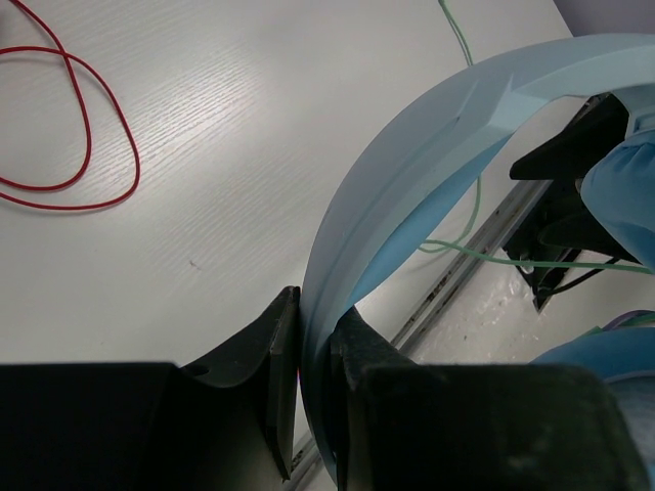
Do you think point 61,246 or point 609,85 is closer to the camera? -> Pretty sure it's point 609,85.
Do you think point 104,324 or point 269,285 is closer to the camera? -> Pretty sure it's point 104,324.
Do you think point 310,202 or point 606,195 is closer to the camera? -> Pretty sure it's point 606,195.
